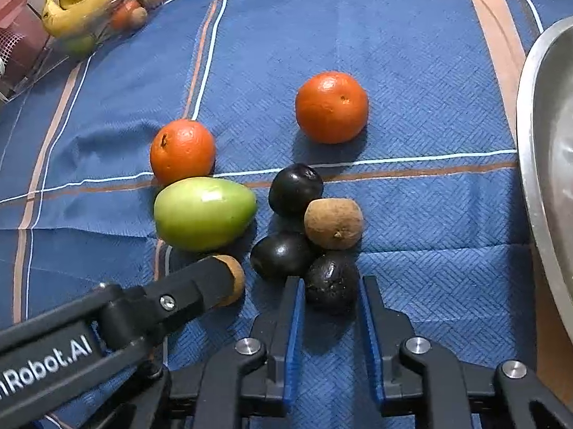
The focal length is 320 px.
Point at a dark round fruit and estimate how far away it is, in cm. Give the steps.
Position in the image: (332, 276)
Edge pixels: (324, 309), (336, 253)
Size in the image = √((336 - 324)² + (309 - 253)²) = 57 px
True size ≈ 2.4 cm
Distance = focal length × true size / size in the image = 320 × 2.4 / 57 = 13.5 cm
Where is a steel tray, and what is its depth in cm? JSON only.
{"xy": [563, 81], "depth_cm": 13.6}
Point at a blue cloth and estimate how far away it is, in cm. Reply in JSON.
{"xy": [381, 29], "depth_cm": 18.1}
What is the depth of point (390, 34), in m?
0.179
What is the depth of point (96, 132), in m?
0.217
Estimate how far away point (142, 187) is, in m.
0.189
